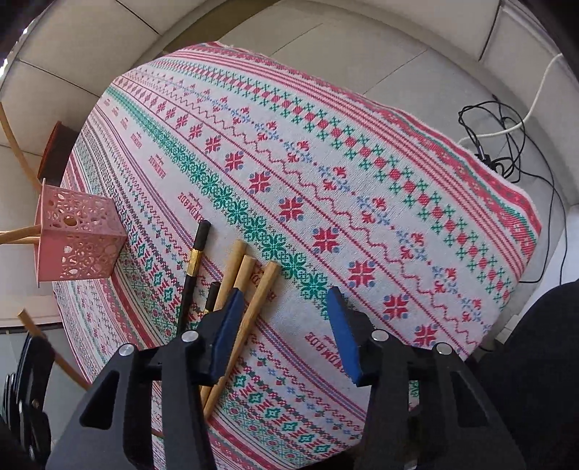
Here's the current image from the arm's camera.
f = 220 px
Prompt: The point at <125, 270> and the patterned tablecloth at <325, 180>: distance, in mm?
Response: Just about 213 mm.

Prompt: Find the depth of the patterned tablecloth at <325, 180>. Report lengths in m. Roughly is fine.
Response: 0.13 m, roughly.

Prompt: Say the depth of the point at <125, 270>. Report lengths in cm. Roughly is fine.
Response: I'd say 19 cm.

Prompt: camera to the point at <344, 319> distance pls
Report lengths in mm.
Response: The camera is 89 mm from the point at <344, 319>.

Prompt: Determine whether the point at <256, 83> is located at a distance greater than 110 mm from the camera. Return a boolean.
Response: True

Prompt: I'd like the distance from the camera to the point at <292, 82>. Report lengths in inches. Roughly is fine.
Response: About 6 in.

